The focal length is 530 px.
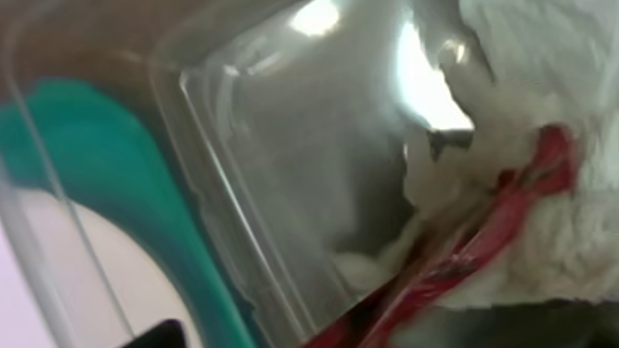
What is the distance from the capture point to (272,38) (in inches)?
8.97

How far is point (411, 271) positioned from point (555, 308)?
0.086 m

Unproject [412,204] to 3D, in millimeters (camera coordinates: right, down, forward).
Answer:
(43, 13, 215)

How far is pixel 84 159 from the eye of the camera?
0.817 ft

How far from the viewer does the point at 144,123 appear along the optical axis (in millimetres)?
248

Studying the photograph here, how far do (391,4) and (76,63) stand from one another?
14.9 cm

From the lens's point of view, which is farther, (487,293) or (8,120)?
(8,120)

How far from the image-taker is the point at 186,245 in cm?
23.9

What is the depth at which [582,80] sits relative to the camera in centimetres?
16.9

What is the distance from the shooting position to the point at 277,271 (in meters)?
0.238

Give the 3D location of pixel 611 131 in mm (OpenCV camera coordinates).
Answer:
(97, -13, 157)

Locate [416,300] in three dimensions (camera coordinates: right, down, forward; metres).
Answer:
(0.034, 0.039, 0.161)

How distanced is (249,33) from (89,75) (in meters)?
0.079

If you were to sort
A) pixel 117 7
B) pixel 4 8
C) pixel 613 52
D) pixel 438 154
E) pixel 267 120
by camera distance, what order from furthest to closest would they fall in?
pixel 4 8 > pixel 117 7 > pixel 267 120 > pixel 438 154 > pixel 613 52

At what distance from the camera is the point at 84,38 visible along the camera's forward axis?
10.17 inches

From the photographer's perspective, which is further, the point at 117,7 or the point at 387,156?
the point at 117,7

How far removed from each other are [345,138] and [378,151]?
16 millimetres

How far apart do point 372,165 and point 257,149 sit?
51mm

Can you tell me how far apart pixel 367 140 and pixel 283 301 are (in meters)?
0.081

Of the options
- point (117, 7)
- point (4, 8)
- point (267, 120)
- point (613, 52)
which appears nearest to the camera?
point (613, 52)

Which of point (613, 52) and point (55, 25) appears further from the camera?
point (55, 25)

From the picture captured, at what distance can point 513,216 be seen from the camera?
0.167m

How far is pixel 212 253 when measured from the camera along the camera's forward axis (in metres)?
0.238
